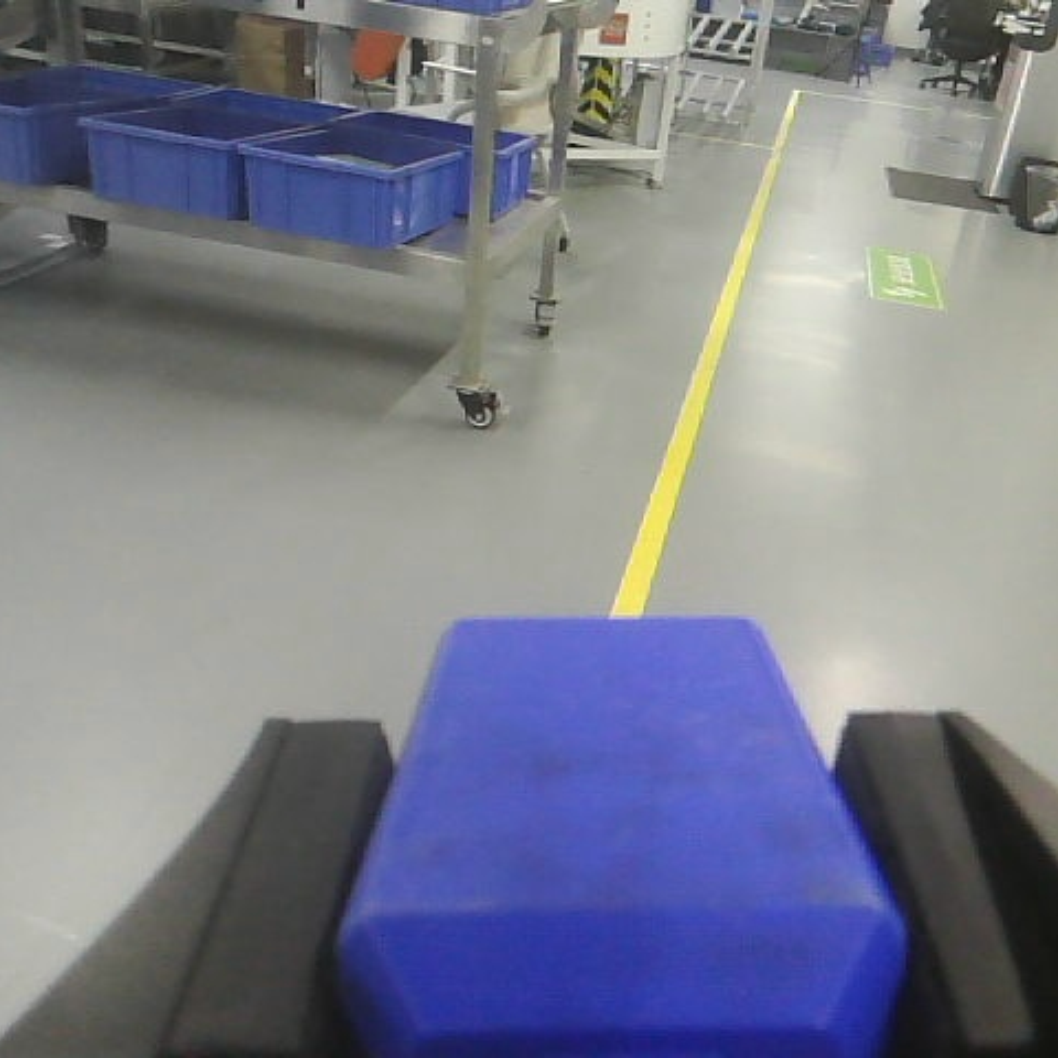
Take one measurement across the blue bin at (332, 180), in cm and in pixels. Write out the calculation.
True size ≈ 48.1 cm
Edges: (245, 165), (453, 201)
Size in pixels = √((453 − 245)² + (201 − 165)²) = 211 px
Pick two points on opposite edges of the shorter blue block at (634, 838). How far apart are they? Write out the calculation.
True size ≈ 3.9 cm
Edges: (373, 838), (860, 838)
Size in pixels = 860 − 373 = 487 px
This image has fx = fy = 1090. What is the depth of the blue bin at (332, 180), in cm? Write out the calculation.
Depth = focal length × true size ÷ size in pixels = 1090 × 48.1 ÷ 211 = 248.5 cm
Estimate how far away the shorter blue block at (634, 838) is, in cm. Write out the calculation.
Depth = focal length × true size ÷ size in pixels = 1090 × 3.9 ÷ 487 = 8.7 cm
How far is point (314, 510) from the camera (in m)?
2.13
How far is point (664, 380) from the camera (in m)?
2.94
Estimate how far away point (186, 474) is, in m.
2.20
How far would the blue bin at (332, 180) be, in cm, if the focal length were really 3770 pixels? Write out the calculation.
Depth = focal length × true size ÷ size in pixels = 3770 × 48.1 ÷ 211 = 859.4 cm
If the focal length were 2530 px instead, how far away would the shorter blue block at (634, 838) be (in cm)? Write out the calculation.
Depth = focal length × true size ÷ size in pixels = 2530 × 3.9 ÷ 487 = 20.3 cm
